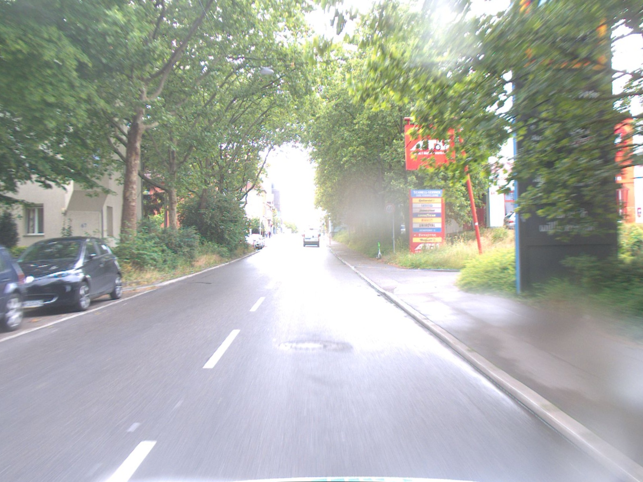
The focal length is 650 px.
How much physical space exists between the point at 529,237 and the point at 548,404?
9.52m

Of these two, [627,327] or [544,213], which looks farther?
[544,213]

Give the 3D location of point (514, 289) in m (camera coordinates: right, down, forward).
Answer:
(4.54, 1.09, 15.23)

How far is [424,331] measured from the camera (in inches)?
425

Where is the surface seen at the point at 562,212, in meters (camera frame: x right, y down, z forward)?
(4.59, -0.52, 12.33)

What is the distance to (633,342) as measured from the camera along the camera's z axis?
27.8ft

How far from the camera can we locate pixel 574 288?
13063 millimetres

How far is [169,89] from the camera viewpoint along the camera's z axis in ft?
89.2

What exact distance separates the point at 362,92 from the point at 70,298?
23.1 ft

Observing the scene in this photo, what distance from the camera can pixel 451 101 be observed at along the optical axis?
38.2 feet

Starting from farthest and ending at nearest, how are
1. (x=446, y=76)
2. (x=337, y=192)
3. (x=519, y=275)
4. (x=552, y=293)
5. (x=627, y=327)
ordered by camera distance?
(x=337, y=192), (x=519, y=275), (x=552, y=293), (x=446, y=76), (x=627, y=327)

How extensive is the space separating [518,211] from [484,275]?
321 centimetres

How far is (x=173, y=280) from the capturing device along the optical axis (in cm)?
2134

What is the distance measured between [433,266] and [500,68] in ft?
68.4

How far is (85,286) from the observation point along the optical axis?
13.7 m

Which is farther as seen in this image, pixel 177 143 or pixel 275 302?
pixel 177 143

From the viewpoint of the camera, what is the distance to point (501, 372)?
716 cm

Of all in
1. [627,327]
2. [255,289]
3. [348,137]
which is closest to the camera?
[627,327]

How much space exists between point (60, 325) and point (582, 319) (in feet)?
28.7

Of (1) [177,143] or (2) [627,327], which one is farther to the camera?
(1) [177,143]

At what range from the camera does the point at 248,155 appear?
51.3m

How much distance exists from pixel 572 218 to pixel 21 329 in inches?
441

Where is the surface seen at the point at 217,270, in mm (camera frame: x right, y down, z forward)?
(-4672, 1276, 29149)
